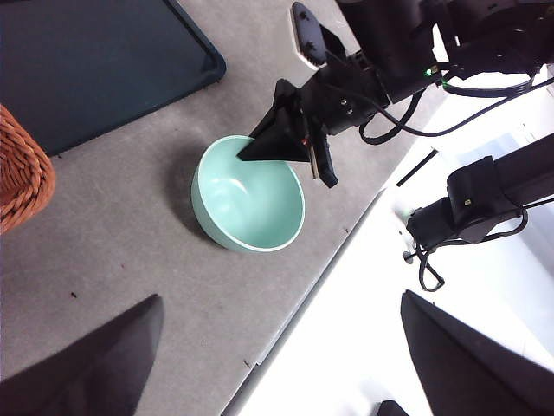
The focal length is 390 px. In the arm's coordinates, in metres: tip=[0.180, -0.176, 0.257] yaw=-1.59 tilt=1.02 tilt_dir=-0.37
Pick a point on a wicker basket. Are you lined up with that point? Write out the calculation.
Wicker basket: pixel (28, 177)
Going straight down, the gripper lands at: (131, 398)
Error right in the picture ≈ -0.107 m
Error up in the picture ≈ 0.123 m
Picture right, in the arm's axes = (cos(yaw), sin(yaw)) = (cos(-1.59), sin(-1.59)) = (-0.019, -1.000)
Picture up, in the arm's axes = (-sin(yaw), cos(yaw)) = (1.000, -0.019)
Move = error right × picture right + error up × picture up = -0.107 × (-0.019, -1.000) + 0.123 × (1.000, -0.019) = (0.125, 0.105) m
Target = tip + move = (0.180, -0.176) + (0.125, 0.105) = (0.305, -0.071) m
Distance to move = √(0.125² + 0.105²) = 0.163 m
Lined up (within 0.02 m)? 0.163 ≥ 0.02, so no
